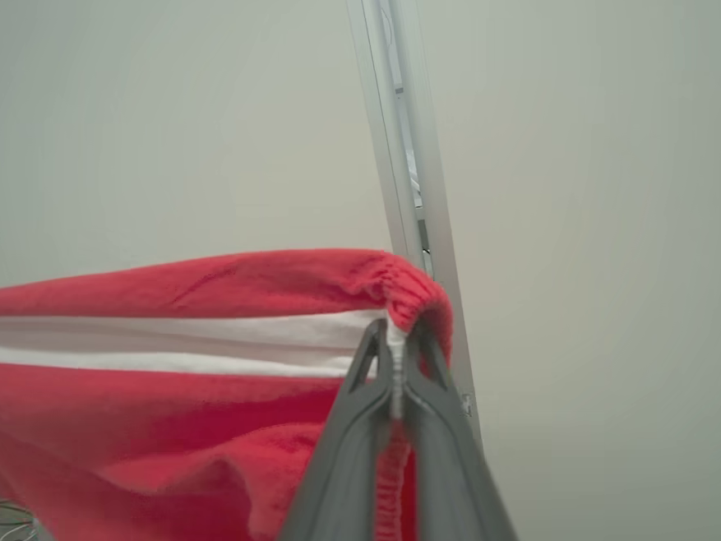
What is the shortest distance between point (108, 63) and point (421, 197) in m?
0.45

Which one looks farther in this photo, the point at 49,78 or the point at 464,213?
the point at 49,78

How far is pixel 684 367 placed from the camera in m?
0.42

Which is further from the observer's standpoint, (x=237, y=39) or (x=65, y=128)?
(x=65, y=128)

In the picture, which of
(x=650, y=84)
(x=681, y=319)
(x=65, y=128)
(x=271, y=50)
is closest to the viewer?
(x=650, y=84)

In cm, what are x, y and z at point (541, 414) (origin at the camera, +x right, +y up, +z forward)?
(22.4, -18.0, 49.4)

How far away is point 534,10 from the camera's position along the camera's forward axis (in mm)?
386

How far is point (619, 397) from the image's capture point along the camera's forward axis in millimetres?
453

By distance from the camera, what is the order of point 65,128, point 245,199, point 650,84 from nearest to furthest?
point 650,84, point 245,199, point 65,128

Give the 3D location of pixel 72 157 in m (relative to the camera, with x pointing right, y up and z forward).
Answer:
(-0.425, 0.168, 0.621)

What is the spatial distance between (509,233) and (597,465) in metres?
0.31

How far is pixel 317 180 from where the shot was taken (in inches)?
19.93

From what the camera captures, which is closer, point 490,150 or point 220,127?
point 490,150

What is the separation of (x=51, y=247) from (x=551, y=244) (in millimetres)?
776

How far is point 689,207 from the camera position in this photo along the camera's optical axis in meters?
0.39

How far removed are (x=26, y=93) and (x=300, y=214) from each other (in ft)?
1.49

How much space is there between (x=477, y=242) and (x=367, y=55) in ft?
0.81

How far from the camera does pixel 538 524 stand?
52.7 cm

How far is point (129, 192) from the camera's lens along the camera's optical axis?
0.61m

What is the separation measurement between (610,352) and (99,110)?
2.397 feet

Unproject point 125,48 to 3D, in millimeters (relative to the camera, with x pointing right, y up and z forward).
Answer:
(-304, 288, 533)

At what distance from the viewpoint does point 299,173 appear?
51.1 centimetres

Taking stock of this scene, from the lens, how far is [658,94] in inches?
14.69
